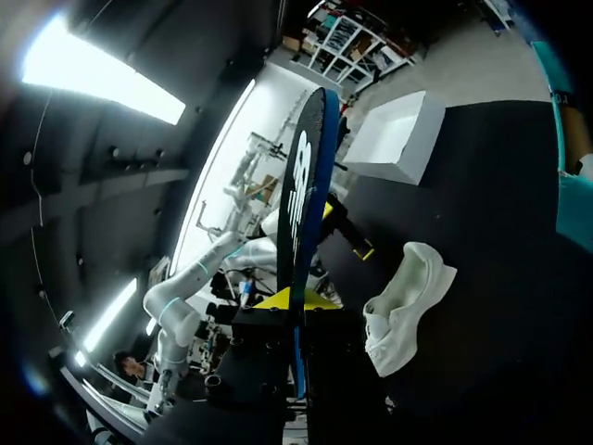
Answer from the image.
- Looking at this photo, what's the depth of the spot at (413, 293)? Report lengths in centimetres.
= 31.2
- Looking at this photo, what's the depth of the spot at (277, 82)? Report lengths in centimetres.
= 403.0
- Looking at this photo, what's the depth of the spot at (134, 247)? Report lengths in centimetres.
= 323.8
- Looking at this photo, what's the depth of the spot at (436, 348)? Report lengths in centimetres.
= 22.4
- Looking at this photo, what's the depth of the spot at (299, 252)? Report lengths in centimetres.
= 8.3
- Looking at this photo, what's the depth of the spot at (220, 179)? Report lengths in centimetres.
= 455.1
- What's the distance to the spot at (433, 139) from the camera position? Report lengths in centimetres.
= 43.1
